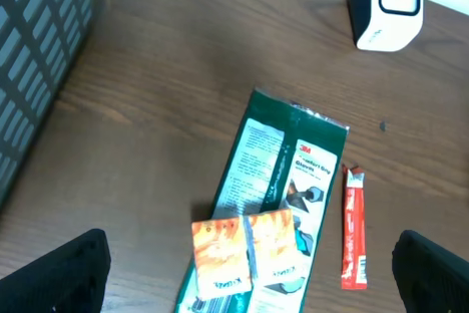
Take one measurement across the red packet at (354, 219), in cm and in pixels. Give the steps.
Physical size ≈ 15.0 cm
Edge pixels: (354, 167), (354, 289)
Apparent size = 289 − 167 = 122 px
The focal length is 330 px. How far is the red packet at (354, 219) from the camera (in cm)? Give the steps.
Distance = focal length × physical size / apparent size = 330 × 15.0 / 122 = 40.6 cm
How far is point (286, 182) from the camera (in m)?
0.402
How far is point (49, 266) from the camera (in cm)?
6.9
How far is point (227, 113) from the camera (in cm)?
41.9
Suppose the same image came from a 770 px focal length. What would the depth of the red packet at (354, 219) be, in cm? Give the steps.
Distance = focal length × physical size / apparent size = 770 × 15.0 / 122 = 94.7 cm
